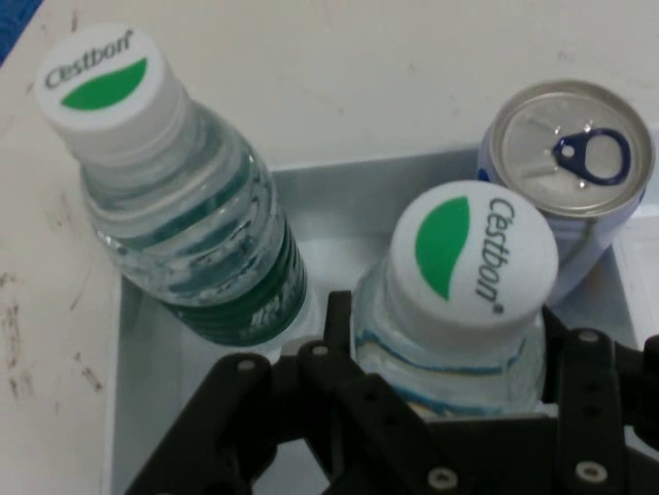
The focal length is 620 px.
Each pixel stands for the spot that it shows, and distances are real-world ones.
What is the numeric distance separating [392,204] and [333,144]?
7.8 centimetres

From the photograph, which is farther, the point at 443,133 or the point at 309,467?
the point at 443,133

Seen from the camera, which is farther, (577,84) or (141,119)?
(577,84)

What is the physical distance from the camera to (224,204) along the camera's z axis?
183 millimetres

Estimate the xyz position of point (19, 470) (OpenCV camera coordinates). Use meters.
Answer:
(-0.148, 0.106, 0.298)

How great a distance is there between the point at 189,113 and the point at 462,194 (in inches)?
2.89

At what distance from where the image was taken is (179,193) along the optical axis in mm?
172

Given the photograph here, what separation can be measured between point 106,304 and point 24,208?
80 millimetres

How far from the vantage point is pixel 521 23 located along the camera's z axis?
373mm

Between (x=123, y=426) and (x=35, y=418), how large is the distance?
10.2 centimetres

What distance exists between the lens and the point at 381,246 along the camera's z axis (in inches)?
12.60

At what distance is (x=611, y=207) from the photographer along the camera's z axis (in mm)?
181

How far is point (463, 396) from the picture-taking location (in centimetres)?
15.0

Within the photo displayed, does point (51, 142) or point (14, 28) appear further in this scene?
point (14, 28)

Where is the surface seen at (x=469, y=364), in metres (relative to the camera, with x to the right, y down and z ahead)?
(0.033, 0.028, 0.146)

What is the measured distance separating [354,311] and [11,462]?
224 mm

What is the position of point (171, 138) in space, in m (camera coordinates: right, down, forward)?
(-0.040, -0.027, 0.157)

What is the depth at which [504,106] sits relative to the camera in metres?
0.195

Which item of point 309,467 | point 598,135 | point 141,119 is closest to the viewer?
point 141,119

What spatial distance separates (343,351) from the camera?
15.0cm

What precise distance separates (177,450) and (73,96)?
0.083 meters

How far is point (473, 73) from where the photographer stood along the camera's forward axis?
14.25 inches

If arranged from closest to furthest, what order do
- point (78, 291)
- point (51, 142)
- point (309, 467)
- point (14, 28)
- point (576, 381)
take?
point (576, 381), point (309, 467), point (78, 291), point (51, 142), point (14, 28)
